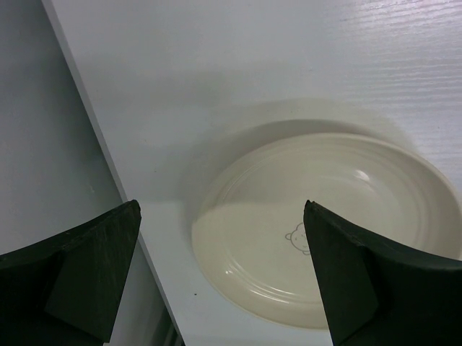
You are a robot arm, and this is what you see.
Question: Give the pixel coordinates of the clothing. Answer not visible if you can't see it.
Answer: not visible

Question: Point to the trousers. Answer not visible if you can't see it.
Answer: not visible

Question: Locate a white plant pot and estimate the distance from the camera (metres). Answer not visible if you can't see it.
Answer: not visible

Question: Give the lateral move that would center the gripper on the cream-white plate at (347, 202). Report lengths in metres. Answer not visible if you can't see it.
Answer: right: 0.095 metres

